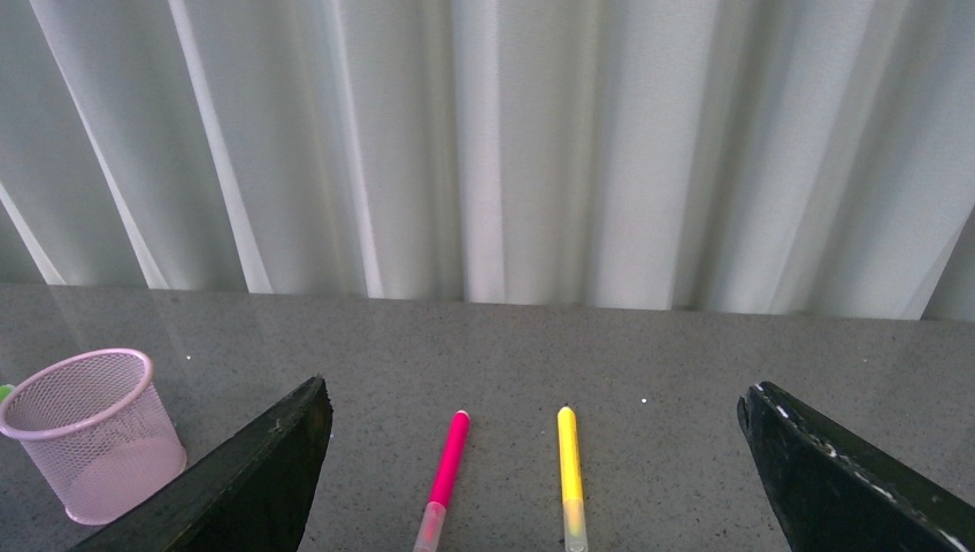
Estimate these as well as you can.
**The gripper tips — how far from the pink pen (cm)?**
29.9

